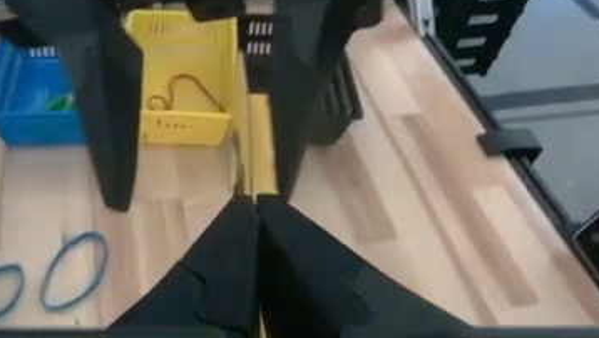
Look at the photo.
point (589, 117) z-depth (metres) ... 1.98
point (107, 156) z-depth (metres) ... 0.16
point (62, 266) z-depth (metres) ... 0.42
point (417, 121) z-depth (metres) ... 0.58
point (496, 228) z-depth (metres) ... 0.51
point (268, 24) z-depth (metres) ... 0.59
